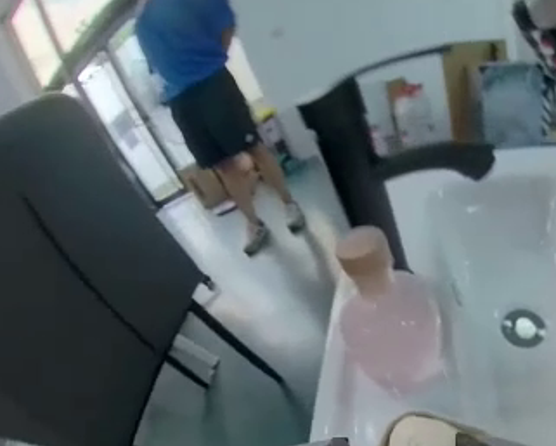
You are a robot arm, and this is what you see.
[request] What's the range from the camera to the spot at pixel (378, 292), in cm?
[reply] 14.8
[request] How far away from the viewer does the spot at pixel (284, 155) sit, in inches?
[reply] 109.9
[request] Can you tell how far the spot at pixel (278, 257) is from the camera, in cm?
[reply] 144.0
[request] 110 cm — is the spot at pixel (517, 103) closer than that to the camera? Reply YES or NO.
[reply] NO
